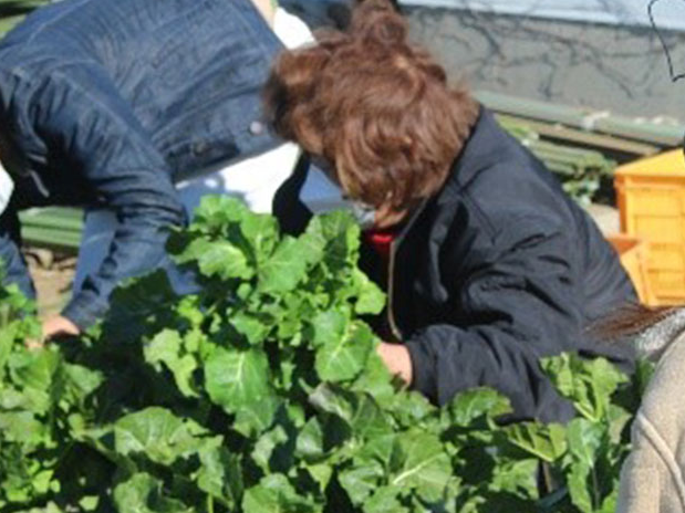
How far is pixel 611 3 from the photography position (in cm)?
916

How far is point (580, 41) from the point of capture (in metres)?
9.31

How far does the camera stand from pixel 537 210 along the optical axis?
4422 millimetres

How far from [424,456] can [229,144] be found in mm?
1958

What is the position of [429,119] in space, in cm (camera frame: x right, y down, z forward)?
(17, -26, 440)

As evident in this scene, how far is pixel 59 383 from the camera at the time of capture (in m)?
4.25

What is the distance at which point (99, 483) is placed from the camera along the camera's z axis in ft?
13.9

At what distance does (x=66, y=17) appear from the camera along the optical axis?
535cm

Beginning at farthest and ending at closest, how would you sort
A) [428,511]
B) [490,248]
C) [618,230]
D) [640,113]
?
1. [640,113]
2. [618,230]
3. [490,248]
4. [428,511]

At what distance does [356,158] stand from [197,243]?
1.64 ft

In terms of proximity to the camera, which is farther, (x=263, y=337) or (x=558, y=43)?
(x=558, y=43)

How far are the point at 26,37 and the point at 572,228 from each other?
1.41 meters

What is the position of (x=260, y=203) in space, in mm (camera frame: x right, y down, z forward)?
(-199, -128, 5661)

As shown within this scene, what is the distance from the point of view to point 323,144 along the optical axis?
441 cm

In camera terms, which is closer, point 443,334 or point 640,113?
point 443,334

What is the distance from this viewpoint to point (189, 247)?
402 centimetres

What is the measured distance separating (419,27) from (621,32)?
0.95m

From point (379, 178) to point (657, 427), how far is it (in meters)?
2.24

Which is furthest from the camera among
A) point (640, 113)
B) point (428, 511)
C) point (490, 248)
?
point (640, 113)

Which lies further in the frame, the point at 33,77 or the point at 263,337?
the point at 33,77

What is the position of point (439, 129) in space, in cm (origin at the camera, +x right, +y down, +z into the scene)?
(18, -24, 441)

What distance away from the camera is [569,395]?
3.87 m

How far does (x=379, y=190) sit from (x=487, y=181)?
208mm
